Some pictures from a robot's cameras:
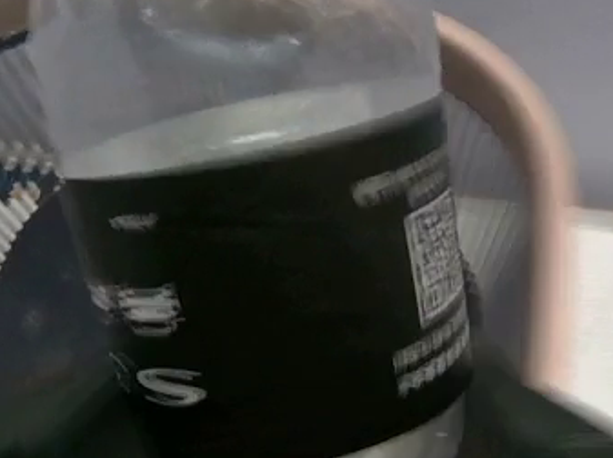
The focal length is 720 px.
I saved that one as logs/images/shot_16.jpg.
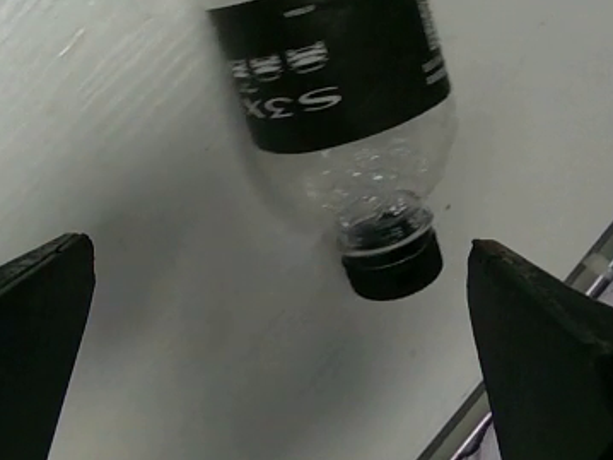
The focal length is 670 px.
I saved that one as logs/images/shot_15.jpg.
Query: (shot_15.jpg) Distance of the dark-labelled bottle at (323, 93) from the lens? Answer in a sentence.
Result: Seen from the camera, the dark-labelled bottle at (323, 93) lies at a depth of 6.8 in.
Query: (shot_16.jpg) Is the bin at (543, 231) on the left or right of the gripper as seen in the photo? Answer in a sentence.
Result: Horizontally, the bin at (543, 231) is offset from the gripper to the right.
